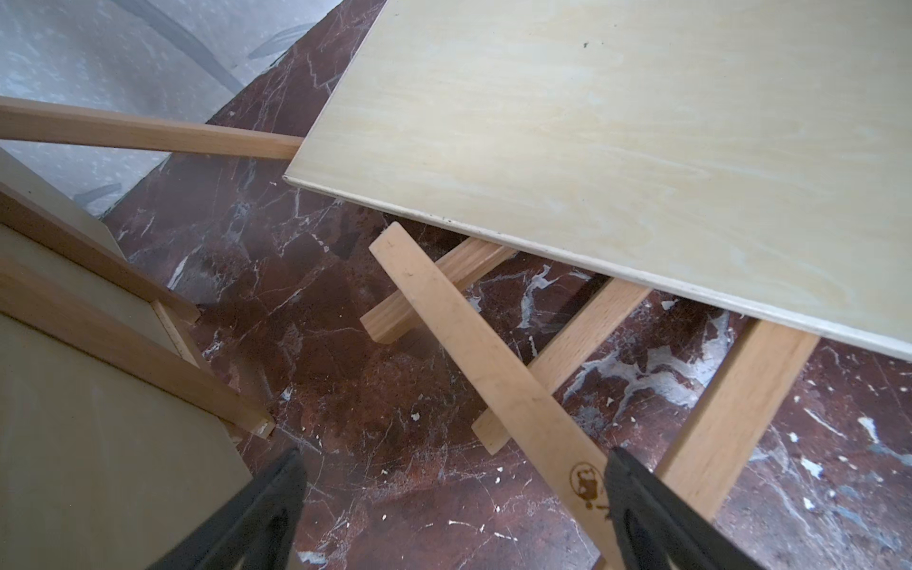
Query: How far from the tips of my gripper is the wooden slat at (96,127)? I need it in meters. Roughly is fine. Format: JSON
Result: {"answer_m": 0.23}
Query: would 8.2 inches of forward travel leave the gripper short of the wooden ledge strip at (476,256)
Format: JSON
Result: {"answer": false}
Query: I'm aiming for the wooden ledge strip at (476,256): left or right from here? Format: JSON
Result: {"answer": "right"}
